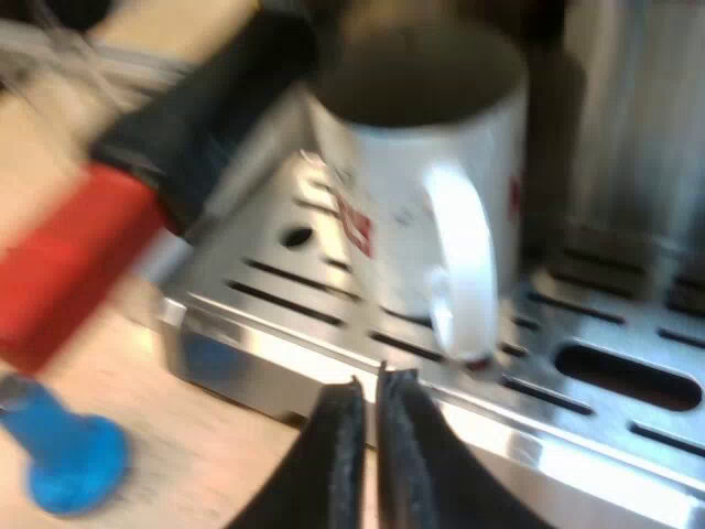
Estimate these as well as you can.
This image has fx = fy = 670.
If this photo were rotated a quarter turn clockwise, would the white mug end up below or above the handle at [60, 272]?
Below.

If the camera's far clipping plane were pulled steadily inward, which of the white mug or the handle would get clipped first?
The white mug.

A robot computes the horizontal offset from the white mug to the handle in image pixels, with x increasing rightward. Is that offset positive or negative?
Negative.

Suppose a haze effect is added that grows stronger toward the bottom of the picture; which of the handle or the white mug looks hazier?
The handle.

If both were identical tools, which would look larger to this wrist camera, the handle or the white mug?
The handle.

